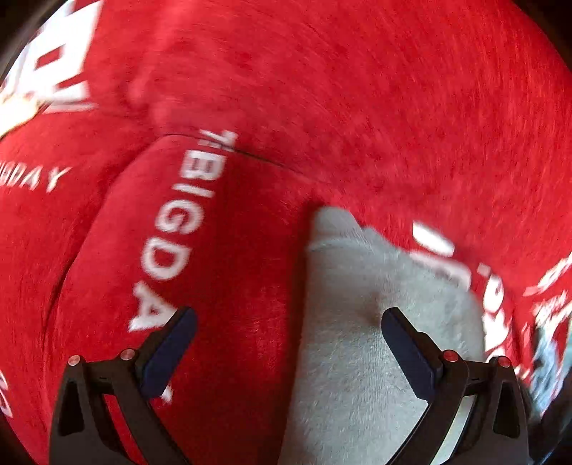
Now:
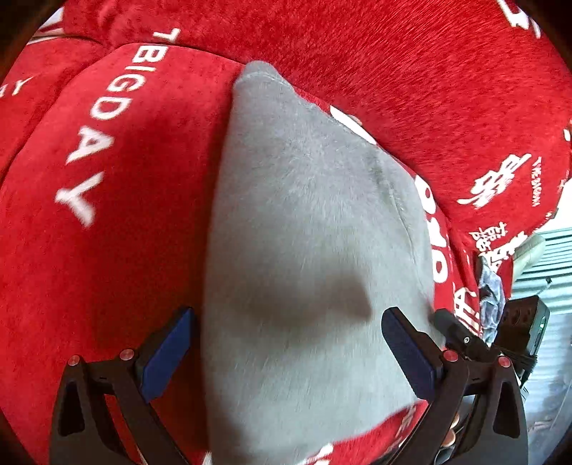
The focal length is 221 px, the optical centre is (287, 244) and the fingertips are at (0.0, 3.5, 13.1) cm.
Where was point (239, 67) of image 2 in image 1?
[313, 193]
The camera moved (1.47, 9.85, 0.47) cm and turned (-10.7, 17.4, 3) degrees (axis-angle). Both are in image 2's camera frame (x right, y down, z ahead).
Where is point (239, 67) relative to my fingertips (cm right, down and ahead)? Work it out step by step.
Match in image 1: (313, 193)
Lens distortion: too large to triangulate
Depth ≈ 16.4 cm
Right of the camera ≈ -4.8 cm
Down from the camera ≈ -17.6 cm
Offset = (right, down, depth) − fingertips = (-4.8, -17.6, 16.4) − (0.0, 3.5, 13.1) = (-4.8, -21.1, 3.3) cm
Between the fingers? no
